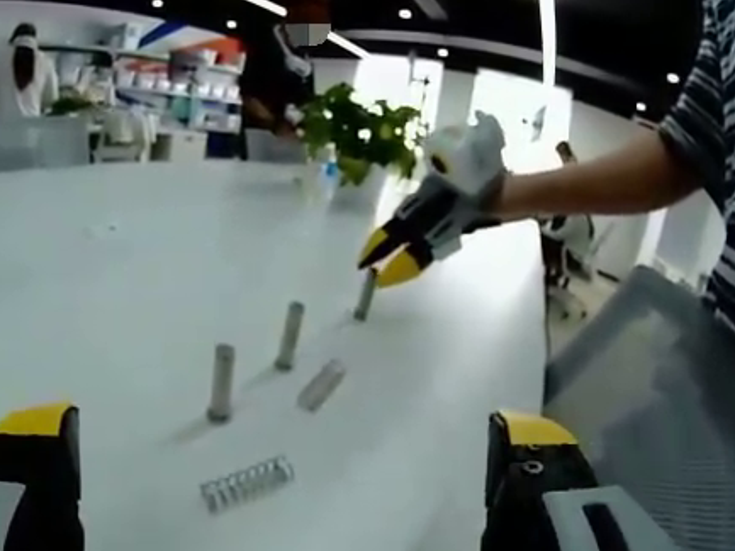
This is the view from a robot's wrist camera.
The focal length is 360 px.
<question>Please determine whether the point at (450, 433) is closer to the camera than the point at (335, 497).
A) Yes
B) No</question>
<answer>B)</answer>
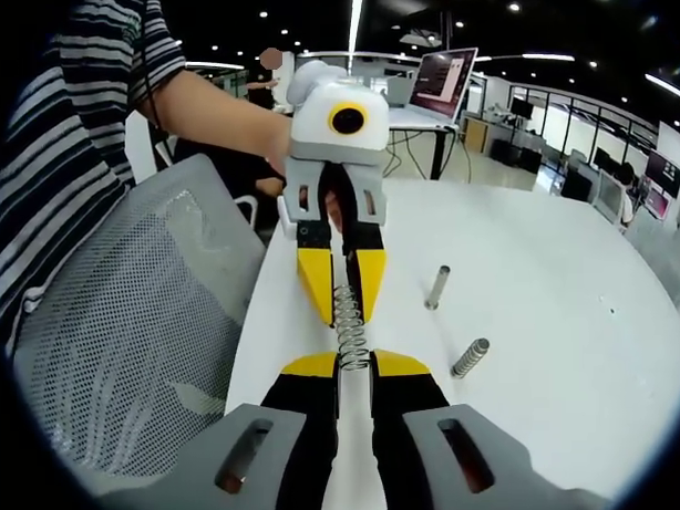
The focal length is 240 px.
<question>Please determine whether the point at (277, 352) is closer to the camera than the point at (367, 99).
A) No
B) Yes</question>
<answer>A)</answer>
